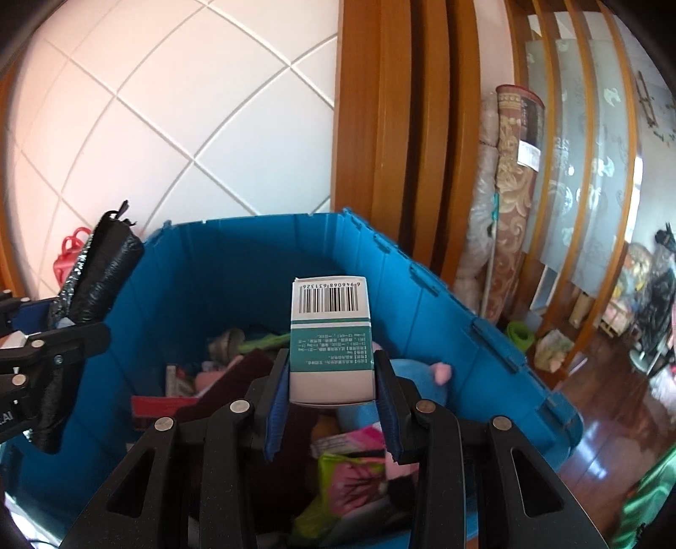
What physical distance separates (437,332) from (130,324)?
0.37 m

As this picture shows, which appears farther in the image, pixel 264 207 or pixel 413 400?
pixel 264 207

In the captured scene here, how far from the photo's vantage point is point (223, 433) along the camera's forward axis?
63 mm

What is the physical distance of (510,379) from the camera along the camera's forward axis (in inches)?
6.16

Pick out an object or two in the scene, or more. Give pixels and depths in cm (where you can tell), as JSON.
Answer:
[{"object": "black roll", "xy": [93, 275]}, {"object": "barcode", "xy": [329, 299], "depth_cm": 11.9}, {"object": "blue bin", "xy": [444, 313], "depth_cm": 24.0}]

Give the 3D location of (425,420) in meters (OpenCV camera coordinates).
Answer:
(0.028, 0.041, 0.069)

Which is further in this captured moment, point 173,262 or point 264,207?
point 264,207

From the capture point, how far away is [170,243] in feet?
1.44

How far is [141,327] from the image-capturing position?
0.29 metres

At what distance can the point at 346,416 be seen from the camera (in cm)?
21.6

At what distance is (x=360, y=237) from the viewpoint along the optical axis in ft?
1.47

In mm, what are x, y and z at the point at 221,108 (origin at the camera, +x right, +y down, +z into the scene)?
(-337, -542, 596)

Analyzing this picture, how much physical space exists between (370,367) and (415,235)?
2.541 ft

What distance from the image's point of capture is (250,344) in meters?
0.48

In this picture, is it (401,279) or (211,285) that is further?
(211,285)

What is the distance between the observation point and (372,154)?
2.236 ft

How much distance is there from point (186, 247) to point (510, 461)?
599 millimetres

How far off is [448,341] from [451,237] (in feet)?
2.36
